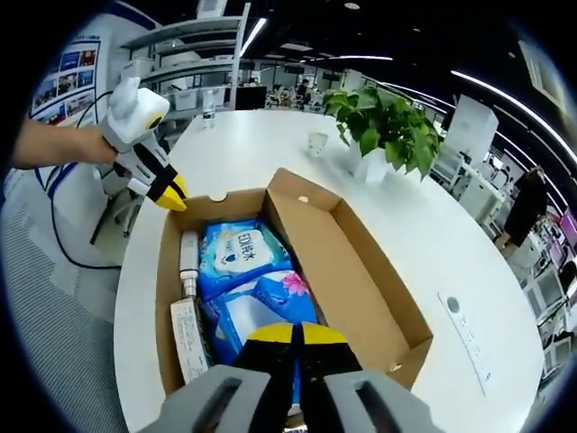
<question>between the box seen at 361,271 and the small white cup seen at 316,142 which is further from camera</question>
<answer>small white cup</answer>
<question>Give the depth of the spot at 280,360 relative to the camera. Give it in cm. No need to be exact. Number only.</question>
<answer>7</answer>
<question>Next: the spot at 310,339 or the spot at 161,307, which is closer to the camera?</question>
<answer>spot at 310,339</answer>
